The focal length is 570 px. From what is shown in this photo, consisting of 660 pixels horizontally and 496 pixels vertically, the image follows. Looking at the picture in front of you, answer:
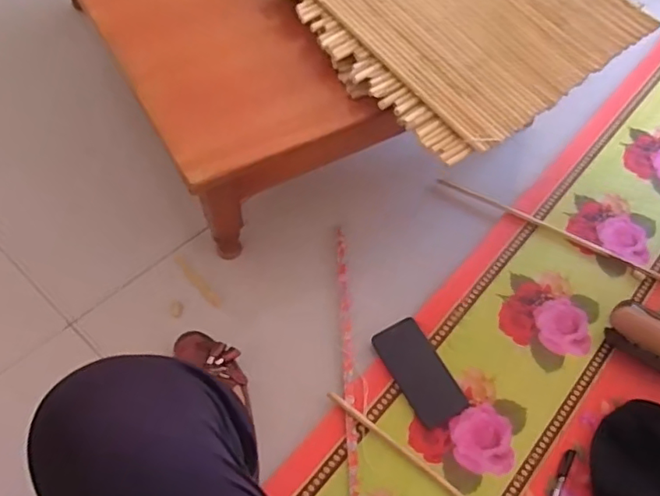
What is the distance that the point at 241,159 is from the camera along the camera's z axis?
79.1 cm

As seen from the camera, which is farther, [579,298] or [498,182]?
[498,182]

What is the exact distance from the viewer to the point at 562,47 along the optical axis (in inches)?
32.40

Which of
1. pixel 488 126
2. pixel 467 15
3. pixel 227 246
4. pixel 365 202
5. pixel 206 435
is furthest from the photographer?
pixel 365 202

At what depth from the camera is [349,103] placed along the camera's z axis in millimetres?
841

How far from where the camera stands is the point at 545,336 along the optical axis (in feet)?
2.898

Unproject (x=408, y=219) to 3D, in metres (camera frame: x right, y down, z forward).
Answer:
(0.146, -0.048, 1.025)

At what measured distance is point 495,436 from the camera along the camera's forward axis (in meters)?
0.817

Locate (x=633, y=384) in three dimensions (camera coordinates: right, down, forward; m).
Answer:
(0.491, 0.221, 0.853)

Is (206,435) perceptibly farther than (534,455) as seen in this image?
No

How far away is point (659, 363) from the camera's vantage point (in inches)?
34.04

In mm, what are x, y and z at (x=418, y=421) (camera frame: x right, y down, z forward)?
(134, 261, 828)

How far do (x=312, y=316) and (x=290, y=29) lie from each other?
0.481 m

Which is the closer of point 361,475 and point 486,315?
point 361,475

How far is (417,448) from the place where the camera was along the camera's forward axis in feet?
2.656

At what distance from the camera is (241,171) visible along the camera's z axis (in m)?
0.788

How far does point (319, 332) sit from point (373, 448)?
0.989ft

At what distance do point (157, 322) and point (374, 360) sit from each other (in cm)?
34.1

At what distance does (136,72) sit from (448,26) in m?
0.443

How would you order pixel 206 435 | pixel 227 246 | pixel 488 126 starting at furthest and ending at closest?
1. pixel 227 246
2. pixel 488 126
3. pixel 206 435

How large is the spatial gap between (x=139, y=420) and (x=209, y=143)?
1.566ft

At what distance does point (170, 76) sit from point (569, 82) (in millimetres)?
551

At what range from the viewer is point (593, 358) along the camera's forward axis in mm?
873
